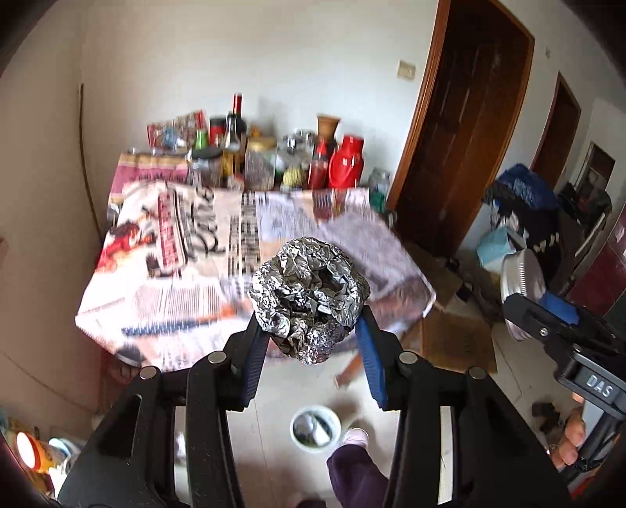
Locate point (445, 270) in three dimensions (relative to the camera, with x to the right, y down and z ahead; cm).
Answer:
(61.5, 8.8, 99.6)

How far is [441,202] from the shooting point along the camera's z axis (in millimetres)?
1773

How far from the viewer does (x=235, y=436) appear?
0.734 meters

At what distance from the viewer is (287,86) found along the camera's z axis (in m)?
0.768

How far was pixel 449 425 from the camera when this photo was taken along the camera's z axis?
829 millimetres

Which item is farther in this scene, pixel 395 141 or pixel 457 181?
pixel 457 181

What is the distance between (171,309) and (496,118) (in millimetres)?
1964

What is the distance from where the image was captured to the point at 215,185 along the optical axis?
0.629 m

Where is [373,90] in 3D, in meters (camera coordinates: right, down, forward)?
(0.257, -0.691, 0.835)

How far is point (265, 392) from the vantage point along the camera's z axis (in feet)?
2.995

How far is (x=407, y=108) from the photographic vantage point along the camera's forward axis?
2.997 ft

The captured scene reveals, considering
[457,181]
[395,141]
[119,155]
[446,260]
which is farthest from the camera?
[446,260]

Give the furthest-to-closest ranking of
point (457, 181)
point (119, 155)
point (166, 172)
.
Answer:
1. point (457, 181)
2. point (119, 155)
3. point (166, 172)

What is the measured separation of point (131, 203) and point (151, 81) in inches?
21.51

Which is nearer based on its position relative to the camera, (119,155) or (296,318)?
(296,318)

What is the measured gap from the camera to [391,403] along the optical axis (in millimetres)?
61

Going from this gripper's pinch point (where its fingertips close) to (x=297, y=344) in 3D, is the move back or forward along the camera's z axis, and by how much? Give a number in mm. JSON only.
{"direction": "back", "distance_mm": 30}

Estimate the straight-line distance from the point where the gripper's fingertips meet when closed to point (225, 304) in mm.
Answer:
319

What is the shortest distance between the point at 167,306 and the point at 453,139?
2008 mm

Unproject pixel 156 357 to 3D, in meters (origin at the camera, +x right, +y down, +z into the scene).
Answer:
(-0.343, 0.231, 0.404)

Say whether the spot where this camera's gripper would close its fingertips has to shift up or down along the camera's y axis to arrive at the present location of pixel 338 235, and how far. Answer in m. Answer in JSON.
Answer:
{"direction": "up", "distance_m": 0.077}

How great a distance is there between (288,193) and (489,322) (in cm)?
163.3

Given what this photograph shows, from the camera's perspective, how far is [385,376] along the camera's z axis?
0.068 meters

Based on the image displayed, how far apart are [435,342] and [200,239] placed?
2.578ft

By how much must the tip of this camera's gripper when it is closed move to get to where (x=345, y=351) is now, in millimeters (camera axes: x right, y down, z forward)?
(79, 213, 429)

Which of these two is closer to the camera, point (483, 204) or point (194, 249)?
point (194, 249)

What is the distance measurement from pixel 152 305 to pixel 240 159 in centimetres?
53.4
